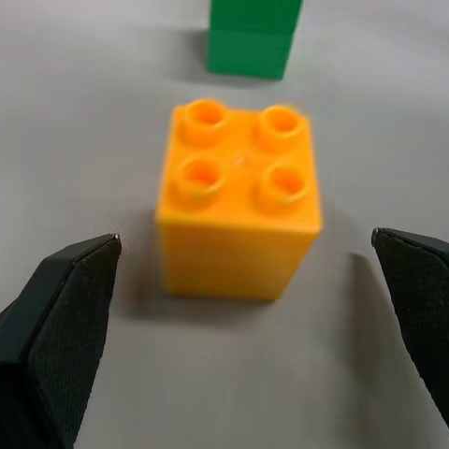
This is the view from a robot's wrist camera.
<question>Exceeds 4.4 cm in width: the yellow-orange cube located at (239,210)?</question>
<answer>no</answer>
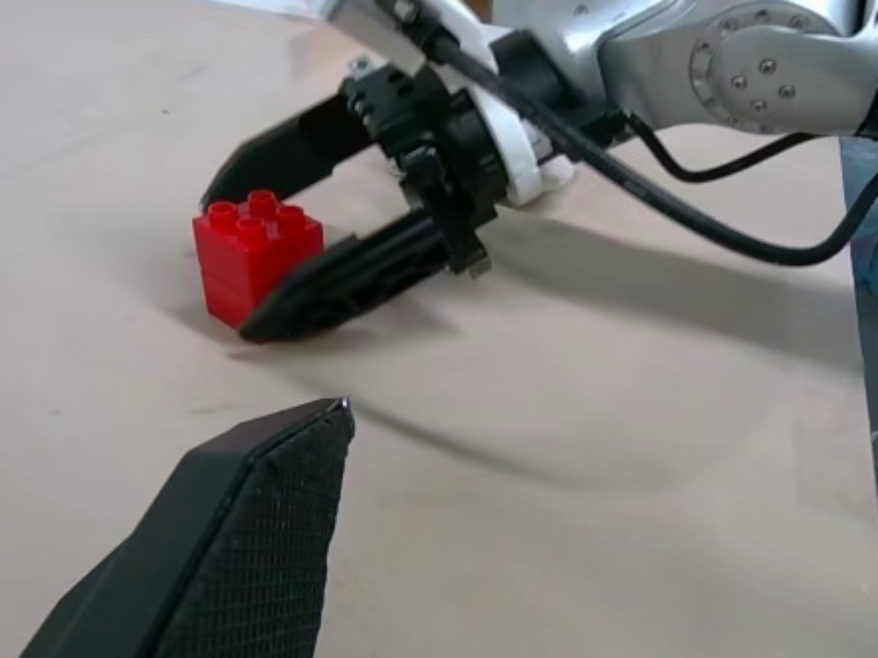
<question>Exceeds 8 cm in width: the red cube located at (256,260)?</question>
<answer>no</answer>
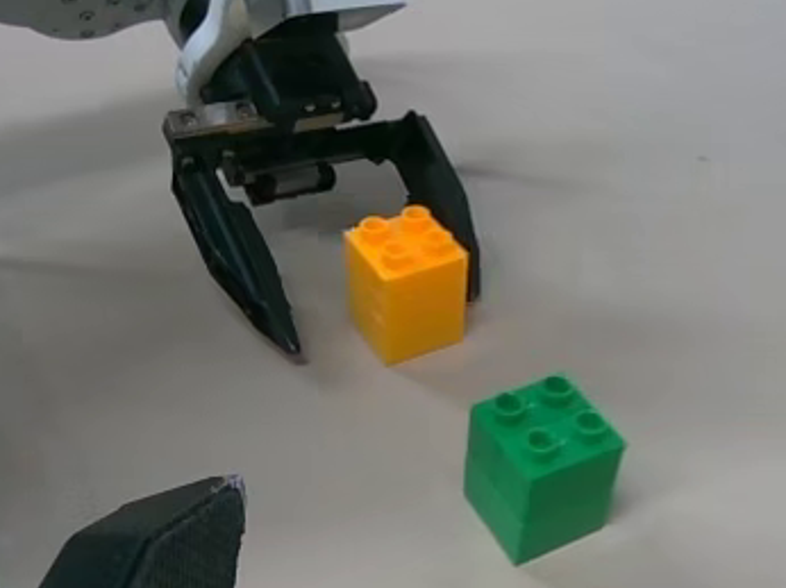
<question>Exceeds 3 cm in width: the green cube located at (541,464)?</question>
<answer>yes</answer>
